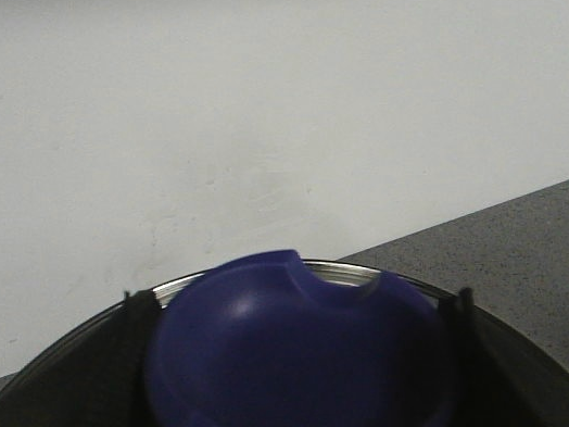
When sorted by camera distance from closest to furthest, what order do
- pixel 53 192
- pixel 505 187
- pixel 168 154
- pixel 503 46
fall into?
pixel 53 192 < pixel 168 154 < pixel 503 46 < pixel 505 187

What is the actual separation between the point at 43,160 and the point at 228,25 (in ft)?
0.462

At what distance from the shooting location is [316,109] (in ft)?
1.302

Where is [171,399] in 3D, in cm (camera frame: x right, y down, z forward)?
(-1.9, 3.0, 9.1)

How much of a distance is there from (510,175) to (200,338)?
19.14 inches

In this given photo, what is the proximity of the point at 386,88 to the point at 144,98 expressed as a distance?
0.615 feet

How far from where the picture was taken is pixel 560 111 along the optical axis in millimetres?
518

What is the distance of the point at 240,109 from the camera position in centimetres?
37.0

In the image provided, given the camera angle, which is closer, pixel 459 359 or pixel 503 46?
pixel 459 359

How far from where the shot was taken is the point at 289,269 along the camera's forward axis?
0.112 metres

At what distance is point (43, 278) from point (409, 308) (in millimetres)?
312

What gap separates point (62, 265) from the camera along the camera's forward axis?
360 millimetres

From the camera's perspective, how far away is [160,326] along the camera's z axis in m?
0.102

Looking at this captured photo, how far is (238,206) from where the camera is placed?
40.1cm

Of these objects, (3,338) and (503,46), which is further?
(503,46)

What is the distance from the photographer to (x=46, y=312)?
36.9 centimetres

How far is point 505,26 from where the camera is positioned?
17.45 inches

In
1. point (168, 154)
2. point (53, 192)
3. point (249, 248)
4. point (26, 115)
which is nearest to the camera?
point (26, 115)

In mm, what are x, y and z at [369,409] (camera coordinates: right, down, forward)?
(15, 34, 96)

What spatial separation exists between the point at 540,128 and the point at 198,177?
344mm

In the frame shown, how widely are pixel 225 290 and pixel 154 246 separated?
284 millimetres

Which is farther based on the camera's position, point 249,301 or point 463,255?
point 463,255

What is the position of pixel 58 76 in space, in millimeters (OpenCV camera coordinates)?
(-130, -79, 311)
